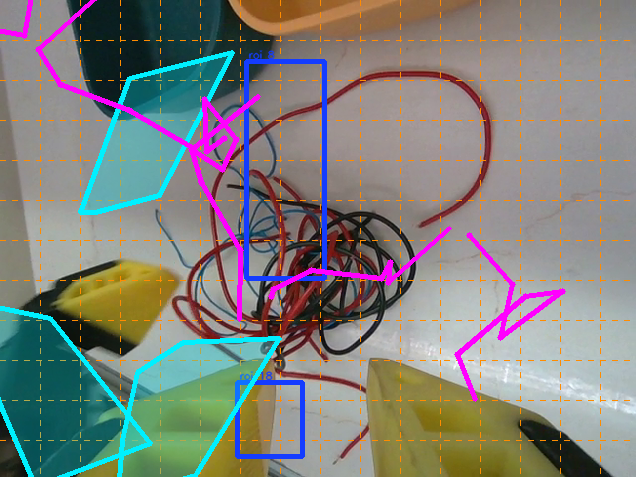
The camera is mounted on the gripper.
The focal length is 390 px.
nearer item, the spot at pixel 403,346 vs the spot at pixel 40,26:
the spot at pixel 403,346
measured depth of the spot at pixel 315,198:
289 mm
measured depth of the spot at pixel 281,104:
291 mm
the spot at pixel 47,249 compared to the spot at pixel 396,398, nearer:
the spot at pixel 396,398
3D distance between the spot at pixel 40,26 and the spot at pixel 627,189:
605 mm
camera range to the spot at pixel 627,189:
187 mm
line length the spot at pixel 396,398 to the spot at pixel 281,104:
258 mm
